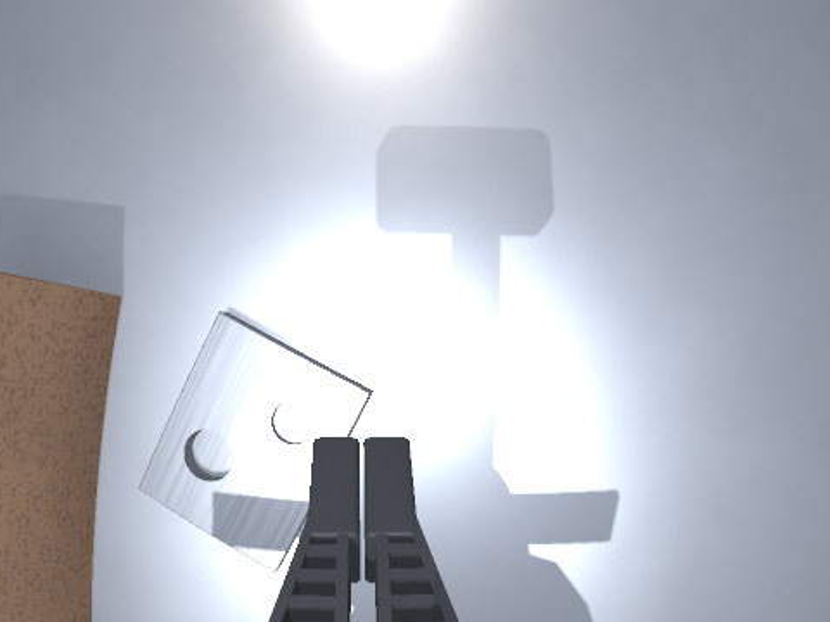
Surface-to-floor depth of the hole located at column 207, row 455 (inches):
0.3 inches
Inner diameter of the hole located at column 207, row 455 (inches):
0.7 inches
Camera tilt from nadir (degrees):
4°
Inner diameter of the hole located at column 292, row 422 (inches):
0.5 inches
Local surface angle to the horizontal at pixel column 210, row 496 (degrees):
0°
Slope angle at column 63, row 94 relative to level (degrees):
0°
